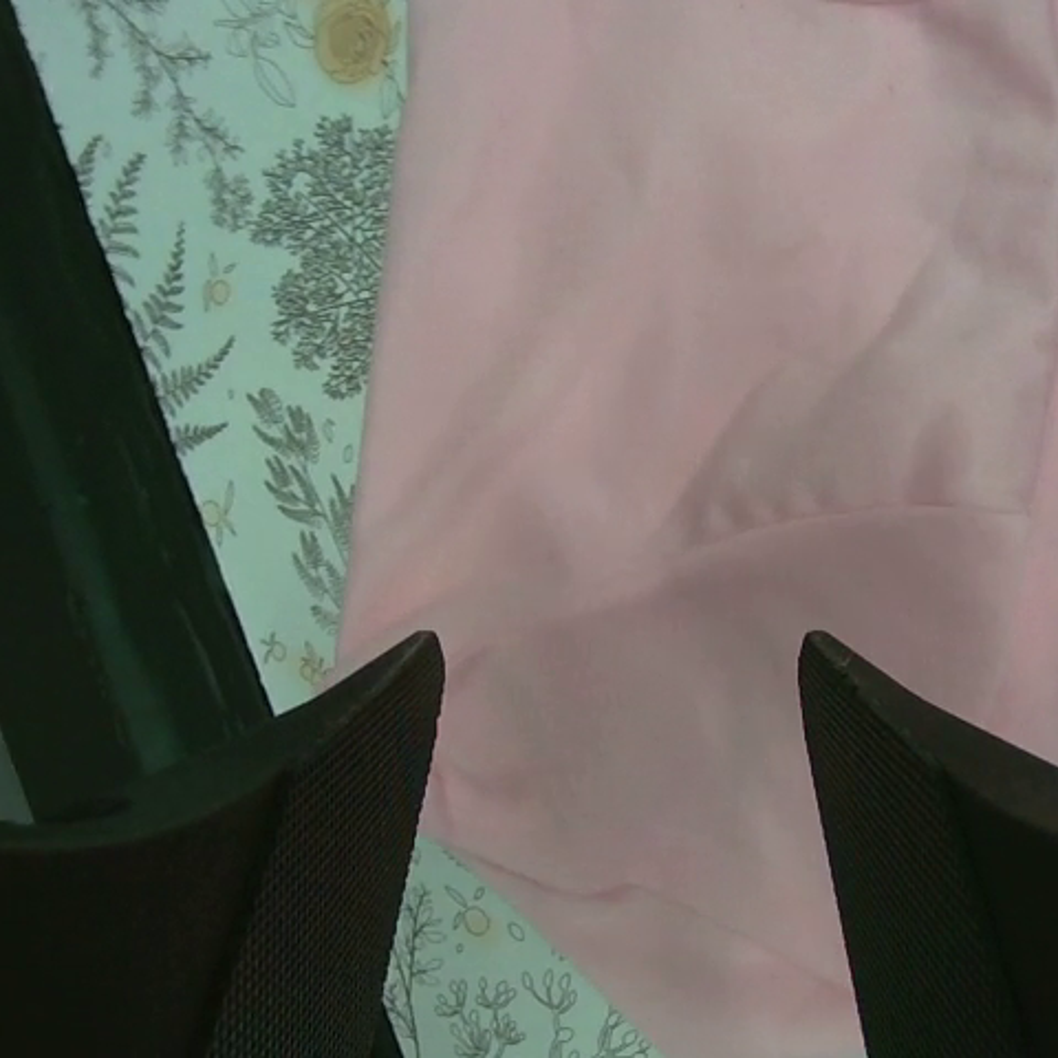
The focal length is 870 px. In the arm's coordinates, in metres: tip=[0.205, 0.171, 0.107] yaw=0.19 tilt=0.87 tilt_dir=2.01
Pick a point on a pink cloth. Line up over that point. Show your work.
Pink cloth: at (893, 329)
Spot straight below the gripper: (721, 595)
Gap right in the image ~ 0.045 m
Gap up in the image ~ 0.070 m
Image right, in the arm's axes = (cos(yaw), sin(yaw)) = (cos(0.19), sin(0.19)) = (0.982, 0.189)
Image up, in the arm's axes = (-sin(yaw), cos(yaw)) = (-0.189, 0.982)
Move = gap right * image right + gap up * image up = 0.045 * (0.982, 0.189) + 0.070 * (-0.189, 0.982) = (0.031, 0.077) m
Goal = tip + move = (0.205, 0.171) + (0.031, 0.077) = (0.236, 0.248) m
Length of the move = sqrt(0.031**2 + 0.077**2) = 0.083 m
Lined up already (within 0.02 m)? 0.083 >= 0.02, so no
